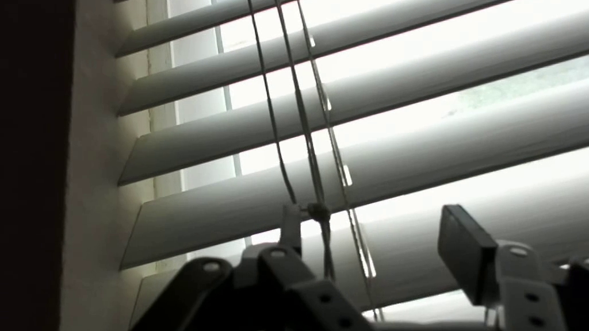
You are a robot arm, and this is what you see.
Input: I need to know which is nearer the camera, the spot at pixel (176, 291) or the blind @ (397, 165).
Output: The spot at pixel (176, 291)
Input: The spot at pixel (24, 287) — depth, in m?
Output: 0.159 m
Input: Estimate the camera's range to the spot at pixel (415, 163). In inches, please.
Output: 7.8 in
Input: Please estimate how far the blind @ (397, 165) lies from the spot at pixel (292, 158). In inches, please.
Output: 2.3 in
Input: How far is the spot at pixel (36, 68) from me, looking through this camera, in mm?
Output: 206 mm
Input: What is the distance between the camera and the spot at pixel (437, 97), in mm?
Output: 209 mm
